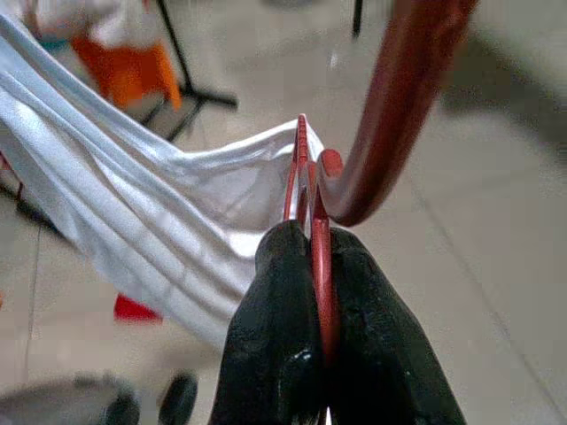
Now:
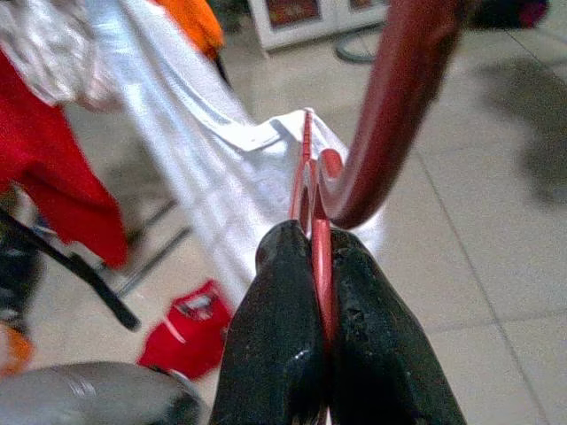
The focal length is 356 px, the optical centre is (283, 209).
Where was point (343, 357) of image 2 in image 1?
on the gripper
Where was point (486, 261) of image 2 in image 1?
[412, 168]
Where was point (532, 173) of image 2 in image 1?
[439, 97]
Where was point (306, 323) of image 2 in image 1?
on the gripper
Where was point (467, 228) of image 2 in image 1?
hidden
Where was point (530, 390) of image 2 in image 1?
[450, 252]
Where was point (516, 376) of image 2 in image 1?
[440, 245]
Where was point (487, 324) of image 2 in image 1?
[417, 213]
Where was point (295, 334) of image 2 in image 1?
on the gripper
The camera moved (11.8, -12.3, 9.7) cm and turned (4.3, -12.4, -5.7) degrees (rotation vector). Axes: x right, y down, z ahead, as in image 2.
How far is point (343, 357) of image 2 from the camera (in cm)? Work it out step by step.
Same point in image 1: it moves with the camera, so can't triangulate
Depth ~ 6.1 cm
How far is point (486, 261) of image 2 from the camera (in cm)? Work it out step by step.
Same point in image 1: (412, 168)
Lens distortion: small
Without the rotation = (412, 168) rotated by (-4.3, 12.4, 5.7) degrees = (510, 210)
Shift in y = 210 - 261 = -51 px
Pixels from centre = 210 - 209 = 1 px
Depth = (focal length * move down - pixels from centre * move ahead) / shift = (356 * (-12.3) - 1 * 9.7) / (-51) = (-4378.8 - 9.7) / (-51) = -4388.5 / (-51) = 86.0 cm
